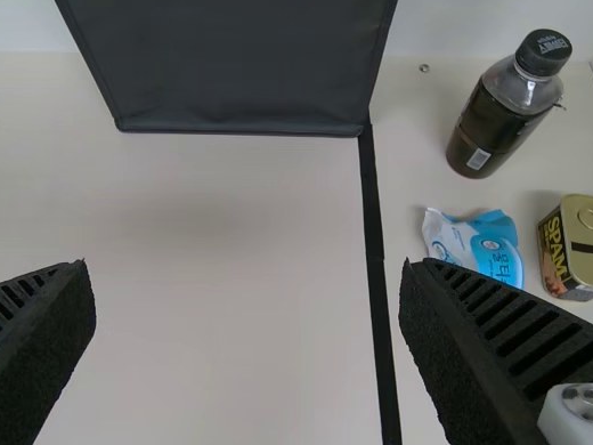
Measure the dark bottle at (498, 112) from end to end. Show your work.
Physical size ~ 16.7 cm
Endpoints: (452, 167), (564, 37)
Size in pixels = sqrt((564 - 452)**2 + (167 - 37)**2) = 172 px
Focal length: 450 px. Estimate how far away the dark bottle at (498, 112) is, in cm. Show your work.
Depth = focal length * physical size / size in pixels = 450 * 16.7 / 172 = 43.7 cm
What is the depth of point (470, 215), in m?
0.494
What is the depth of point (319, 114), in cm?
51.0
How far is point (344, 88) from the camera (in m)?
0.473
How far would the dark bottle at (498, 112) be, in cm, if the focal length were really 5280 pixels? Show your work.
Depth = focal length * physical size / size in pixels = 5280 * 16.7 / 172 = 512.7 cm
